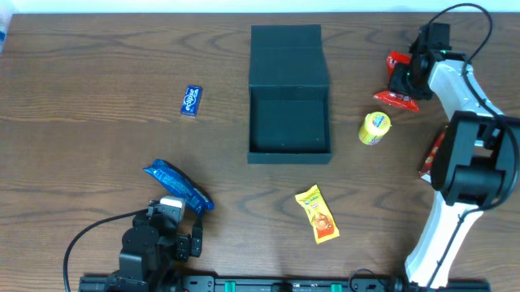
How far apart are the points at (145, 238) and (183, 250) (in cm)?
13.3
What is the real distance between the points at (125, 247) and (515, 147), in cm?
58.6
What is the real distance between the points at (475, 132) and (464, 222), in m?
0.151
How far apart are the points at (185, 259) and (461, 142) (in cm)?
52.3
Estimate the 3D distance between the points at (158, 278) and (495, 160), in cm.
56.8
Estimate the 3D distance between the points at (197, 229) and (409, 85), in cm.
55.6
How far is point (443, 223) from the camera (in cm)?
58.5
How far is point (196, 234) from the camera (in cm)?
71.8
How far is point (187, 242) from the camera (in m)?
0.696
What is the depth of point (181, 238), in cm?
69.3
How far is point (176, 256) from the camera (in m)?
0.720
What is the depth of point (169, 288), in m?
0.690
